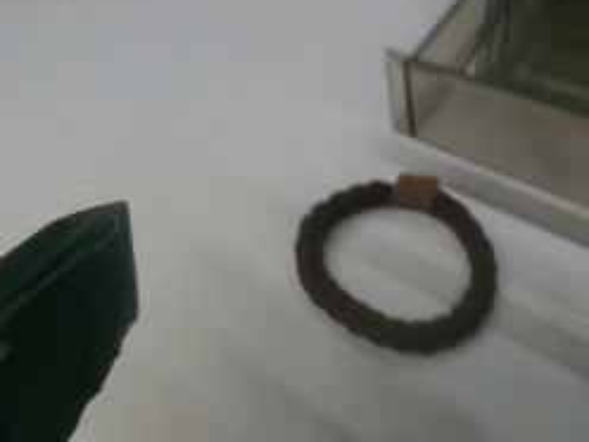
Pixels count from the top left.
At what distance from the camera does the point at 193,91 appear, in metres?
Approximately 0.236 metres.

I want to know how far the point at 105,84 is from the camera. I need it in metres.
Approximately 0.252 metres.

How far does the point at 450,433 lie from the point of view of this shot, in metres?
Approximately 0.131 metres.

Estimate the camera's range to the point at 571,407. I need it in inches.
Approximately 5.1 inches.

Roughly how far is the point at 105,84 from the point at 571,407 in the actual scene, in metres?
Approximately 0.233 metres.

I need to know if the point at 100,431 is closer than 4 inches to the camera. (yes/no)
No.

